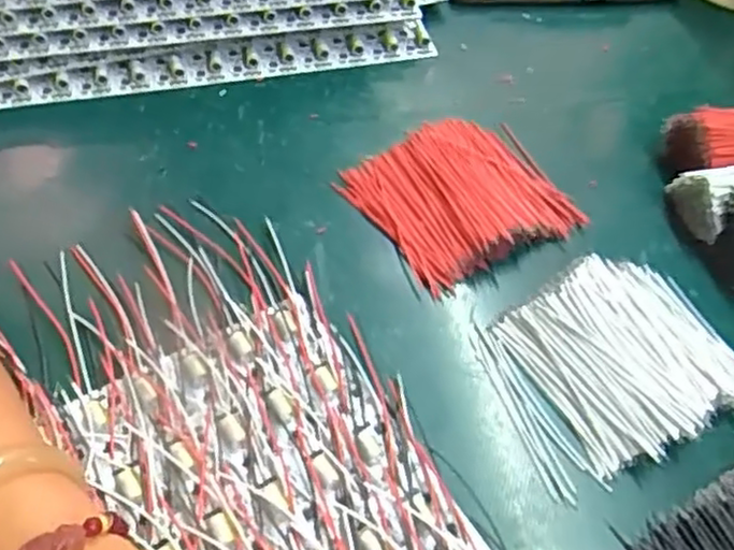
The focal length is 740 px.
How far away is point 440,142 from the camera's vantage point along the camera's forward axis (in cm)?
39.8

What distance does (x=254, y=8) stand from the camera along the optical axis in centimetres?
45.3

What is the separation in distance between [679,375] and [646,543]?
0.072 m

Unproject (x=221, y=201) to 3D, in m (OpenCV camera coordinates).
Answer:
(-0.077, -0.039, 0.391)

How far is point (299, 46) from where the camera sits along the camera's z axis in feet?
1.532

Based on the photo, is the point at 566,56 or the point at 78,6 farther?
the point at 566,56

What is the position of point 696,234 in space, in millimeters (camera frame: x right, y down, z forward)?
(169, -21, 383)

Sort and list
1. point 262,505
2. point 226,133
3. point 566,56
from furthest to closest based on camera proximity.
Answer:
point 566,56
point 226,133
point 262,505

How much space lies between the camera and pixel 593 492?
0.306 metres

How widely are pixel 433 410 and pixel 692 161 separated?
20.0cm

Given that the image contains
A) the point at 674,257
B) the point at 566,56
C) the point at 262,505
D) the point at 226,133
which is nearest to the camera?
the point at 262,505

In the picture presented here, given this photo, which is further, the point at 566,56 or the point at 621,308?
the point at 566,56

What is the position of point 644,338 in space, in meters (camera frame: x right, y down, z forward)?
(0.123, 0.028, 0.330)

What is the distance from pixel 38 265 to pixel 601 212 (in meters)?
0.295

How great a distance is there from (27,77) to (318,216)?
0.198 meters

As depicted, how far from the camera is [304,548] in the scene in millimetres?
281

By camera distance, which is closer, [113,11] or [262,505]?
[262,505]

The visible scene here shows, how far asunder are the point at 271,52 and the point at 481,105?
13.5 cm

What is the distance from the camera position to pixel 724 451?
1.033 ft

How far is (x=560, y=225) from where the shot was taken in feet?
1.280

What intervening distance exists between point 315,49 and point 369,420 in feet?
0.836

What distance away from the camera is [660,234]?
0.396 m

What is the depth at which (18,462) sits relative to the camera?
0.763ft
